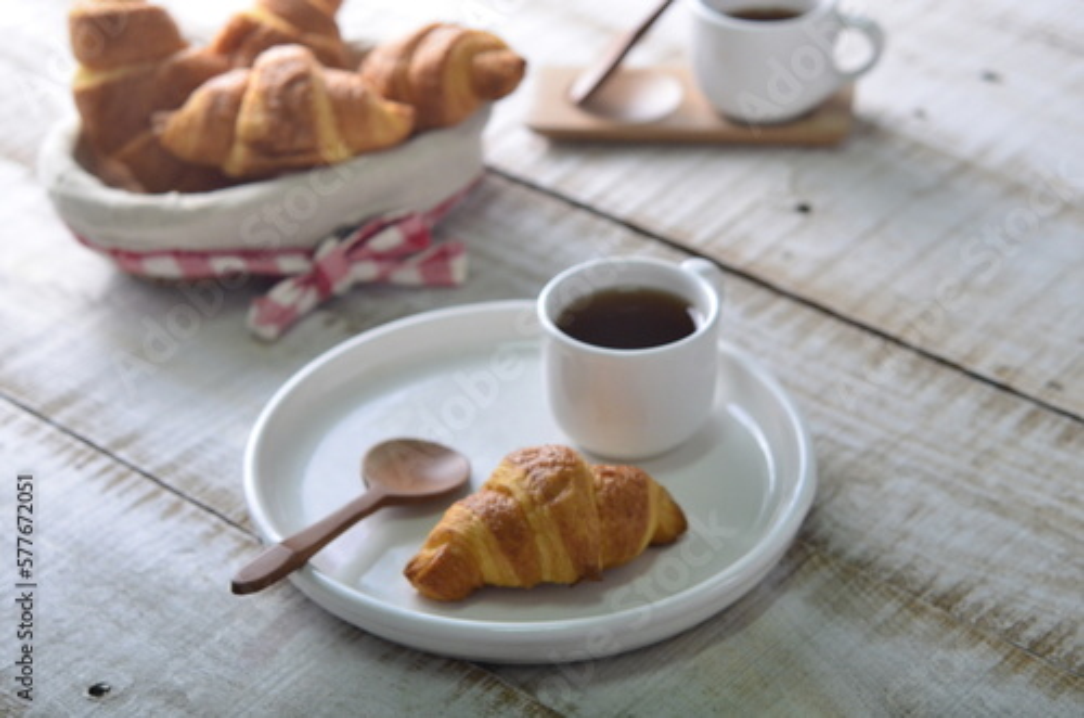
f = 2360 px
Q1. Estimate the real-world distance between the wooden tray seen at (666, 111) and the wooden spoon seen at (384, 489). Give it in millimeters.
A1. 349mm.

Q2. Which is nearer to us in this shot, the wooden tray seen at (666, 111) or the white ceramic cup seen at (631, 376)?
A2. The white ceramic cup.

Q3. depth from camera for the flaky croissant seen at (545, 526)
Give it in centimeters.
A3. 90.3cm.

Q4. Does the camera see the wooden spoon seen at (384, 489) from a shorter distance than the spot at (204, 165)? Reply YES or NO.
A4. YES.

